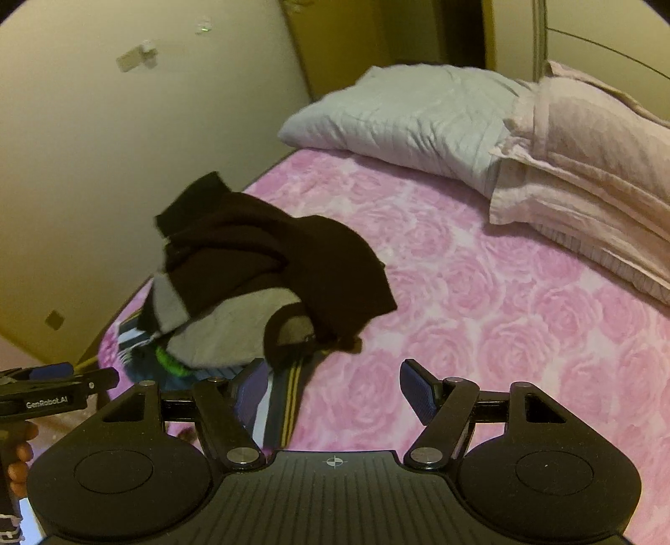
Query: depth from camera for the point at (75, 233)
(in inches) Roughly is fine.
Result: About 40 inches
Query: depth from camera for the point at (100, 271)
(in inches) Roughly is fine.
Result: About 46 inches
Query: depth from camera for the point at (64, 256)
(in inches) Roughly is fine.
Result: About 39 inches
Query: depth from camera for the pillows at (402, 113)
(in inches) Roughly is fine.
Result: About 25 inches
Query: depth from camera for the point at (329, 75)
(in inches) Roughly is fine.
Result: About 56 inches
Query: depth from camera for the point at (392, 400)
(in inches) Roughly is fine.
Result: About 16 inches
